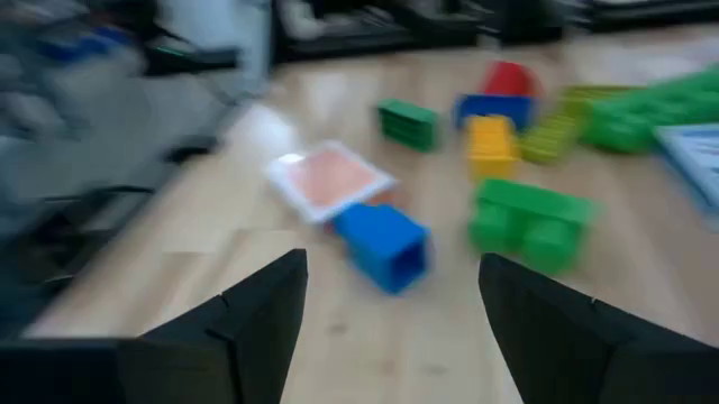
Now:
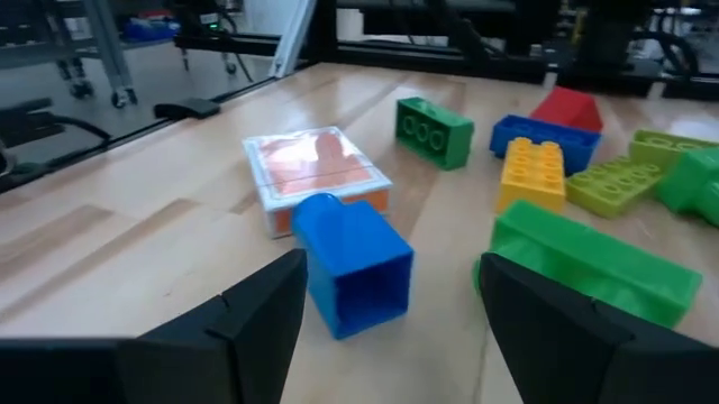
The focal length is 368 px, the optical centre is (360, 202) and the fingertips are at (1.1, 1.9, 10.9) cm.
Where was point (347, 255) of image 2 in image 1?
[385, 242]
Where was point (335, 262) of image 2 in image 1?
[379, 249]
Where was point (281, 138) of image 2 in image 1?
[295, 161]
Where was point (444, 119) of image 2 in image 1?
[416, 116]
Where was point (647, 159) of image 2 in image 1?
[573, 111]
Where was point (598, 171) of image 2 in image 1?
[539, 130]
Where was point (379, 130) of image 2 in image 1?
[363, 128]
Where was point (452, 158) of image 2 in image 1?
[429, 144]
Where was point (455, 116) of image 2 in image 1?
[423, 110]
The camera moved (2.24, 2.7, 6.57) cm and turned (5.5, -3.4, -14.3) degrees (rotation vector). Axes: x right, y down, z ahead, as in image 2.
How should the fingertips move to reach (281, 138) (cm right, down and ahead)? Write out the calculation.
Match in image 1: (295, 161)
Lens distortion: small
With the camera's turn undone = (295, 161) rotated by (-5.5, 3.4, 14.3) degrees = (325, 184)
Shift in y = 184 - 138 = 46 px
Pixels from centre = 184 - 202 = -18 px
Depth = (focal length * move down - pixels from centre * move ahead) / shift = (368 * 2.7 - (-18) * 6.57) / 46 = (993.6 - (-118.26)) / 46 = 1111.86 / 46 = 24.2 cm
Right of the camera = (x - centre x) * depth / focal length = (281 - 360) * 24.2 / 368 = -5.2 cm
Down from the camera = (y - centre y) * depth / focal length = (138 - 202) * 24.2 / 368 = -4.2 cm
From the fingertips = (right, down, depth) - fingertips = (-5.2, -4.2, 24.2) - (1.1, 1.9, 10.9) = (-6.3, -6.1, 13.3) cm
Between the fingers? no
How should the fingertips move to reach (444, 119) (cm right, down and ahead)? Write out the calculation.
Match in image 1: (416, 116)
Lens distortion: small
With the camera's turn undone = (416, 116) rotated by (-5.5, 3.4, 14.3) degrees = (452, 170)
Shift in y = 170 - 119 = 51 px
Pixels from centre = 170 - 202 = -32 px
Depth = (focal length * move down - pixels from centre * move ahead) / shift = (368 * 2.7 - (-32) * 6.57) / 51 = (993.6 - (-210.24)) / 51 = 1203.84 / 51 = 23.6 cm
Right of the camera = (x - centre x) * depth / focal length = (444 - 360) * 23.6 / 368 = 5.4 cm
Down from the camera = (y - centre y) * depth / focal length = (119 - 202) * 23.6 / 368 = -5.3 cm
From the fingertips = (right, down, depth) - fingertips = (5.4, -5.3, 23.6) - (1.1, 1.9, 10.9) = (4.3, -7.2, 12.7) cm
Between the fingers? no
